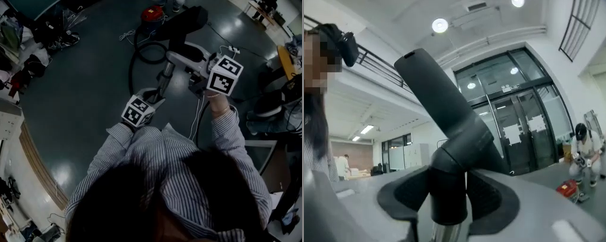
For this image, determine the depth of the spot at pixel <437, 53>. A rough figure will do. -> The spot at pixel <437, 53> sits 12 ft from the camera.
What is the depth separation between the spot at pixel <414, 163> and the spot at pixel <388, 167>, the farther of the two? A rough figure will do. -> In this image, the spot at pixel <388, 167> is behind the spot at pixel <414, 163> by roughly 5 ft.
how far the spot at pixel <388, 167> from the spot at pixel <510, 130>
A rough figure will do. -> The real-world distance between the spot at pixel <388, 167> and the spot at pixel <510, 130> is approximately 21 ft.
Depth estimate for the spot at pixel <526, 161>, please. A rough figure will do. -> The camera's distance to the spot at pixel <526, 161> comes out to 7 ft.
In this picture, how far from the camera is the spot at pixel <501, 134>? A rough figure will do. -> The camera's distance to the spot at pixel <501, 134> comes out to 9 ft.
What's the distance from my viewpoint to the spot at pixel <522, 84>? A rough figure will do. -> Seen from the camera, the spot at pixel <522, 84> lies at a depth of 9 ft.
